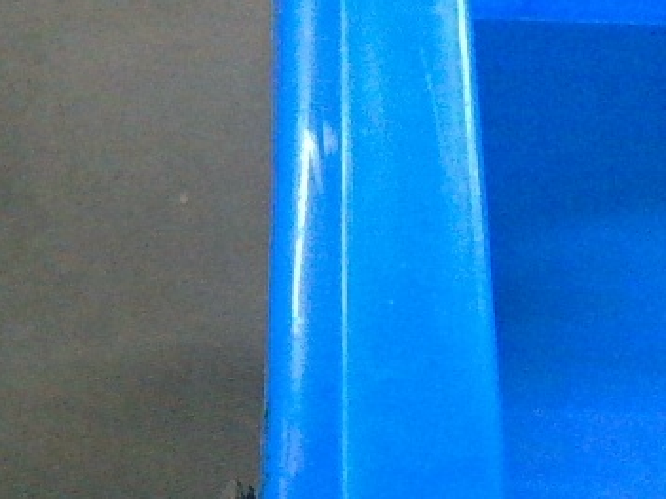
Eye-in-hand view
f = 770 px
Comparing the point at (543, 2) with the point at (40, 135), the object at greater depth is the point at (40, 135).
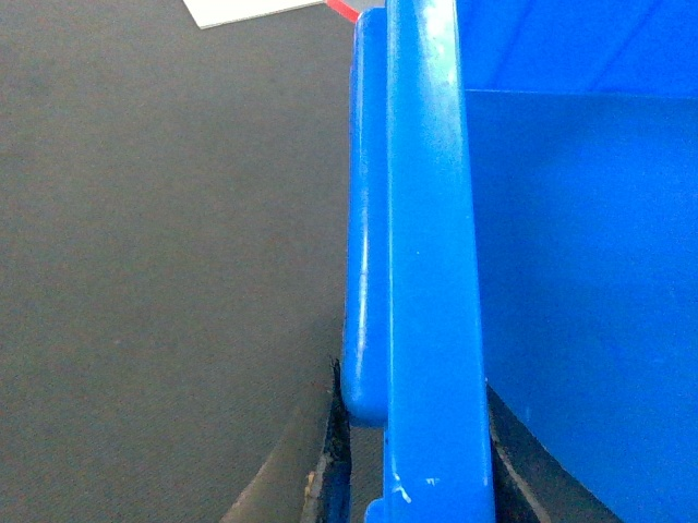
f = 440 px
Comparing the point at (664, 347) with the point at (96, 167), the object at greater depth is the point at (96, 167).
